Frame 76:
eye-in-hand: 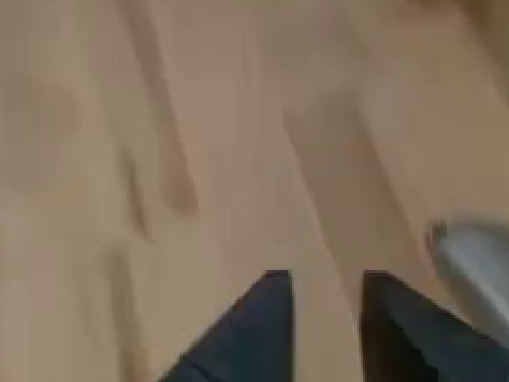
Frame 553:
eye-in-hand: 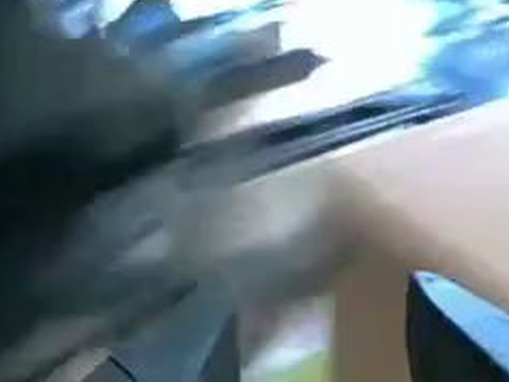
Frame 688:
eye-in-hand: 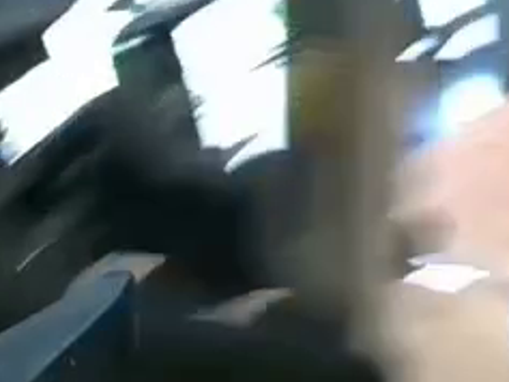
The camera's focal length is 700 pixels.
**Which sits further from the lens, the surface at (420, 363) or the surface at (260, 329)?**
the surface at (420, 363)

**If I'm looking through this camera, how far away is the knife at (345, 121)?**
roughly 0.116 m

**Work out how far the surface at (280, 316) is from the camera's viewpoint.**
roughly 0.124 m

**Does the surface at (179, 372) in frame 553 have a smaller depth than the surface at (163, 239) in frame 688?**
yes

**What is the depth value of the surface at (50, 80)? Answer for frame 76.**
roughly 0.344 m

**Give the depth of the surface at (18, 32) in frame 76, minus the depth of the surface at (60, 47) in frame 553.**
0.204 m

